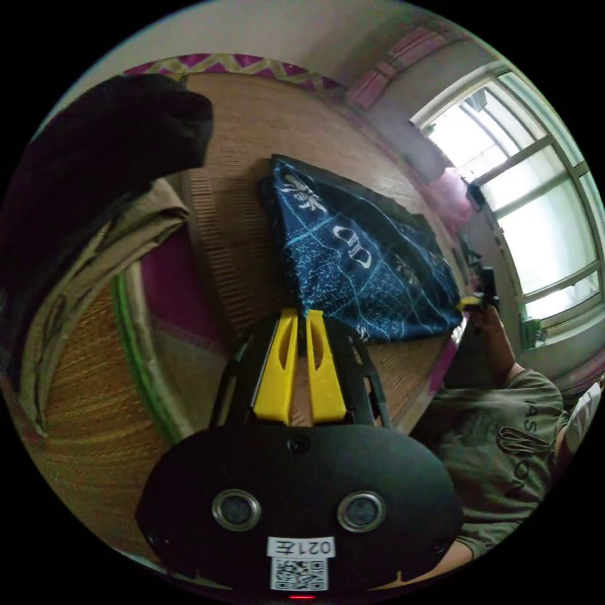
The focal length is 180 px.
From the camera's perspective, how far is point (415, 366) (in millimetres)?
398

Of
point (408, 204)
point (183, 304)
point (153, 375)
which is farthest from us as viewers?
point (408, 204)

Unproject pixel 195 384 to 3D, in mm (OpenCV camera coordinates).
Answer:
(-153, 105, 202)

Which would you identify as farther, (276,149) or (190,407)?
(276,149)

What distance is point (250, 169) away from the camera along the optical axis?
1.026 feet

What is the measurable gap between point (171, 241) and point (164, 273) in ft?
0.186

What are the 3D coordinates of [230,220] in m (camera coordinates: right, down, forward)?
(-0.129, -0.147, 0.264)

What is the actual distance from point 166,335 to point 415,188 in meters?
1.391

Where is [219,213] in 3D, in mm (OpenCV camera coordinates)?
(-149, -160, 257)

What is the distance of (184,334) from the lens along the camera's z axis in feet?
0.695

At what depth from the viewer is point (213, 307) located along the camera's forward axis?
23.5 cm

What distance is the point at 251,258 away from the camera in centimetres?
26.7

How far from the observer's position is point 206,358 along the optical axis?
8.61 inches

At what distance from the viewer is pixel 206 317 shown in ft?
0.759

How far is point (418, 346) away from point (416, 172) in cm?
163.1

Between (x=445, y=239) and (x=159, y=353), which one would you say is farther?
(x=445, y=239)

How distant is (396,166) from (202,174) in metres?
1.191

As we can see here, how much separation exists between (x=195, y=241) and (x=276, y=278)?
0.471ft

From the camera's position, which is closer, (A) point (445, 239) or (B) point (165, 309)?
(B) point (165, 309)

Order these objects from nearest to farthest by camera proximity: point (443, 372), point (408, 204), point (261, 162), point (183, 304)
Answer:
1. point (183, 304)
2. point (261, 162)
3. point (443, 372)
4. point (408, 204)

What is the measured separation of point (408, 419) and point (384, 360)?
199 mm

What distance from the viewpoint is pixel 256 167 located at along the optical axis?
1.057 feet

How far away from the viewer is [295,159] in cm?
39.5
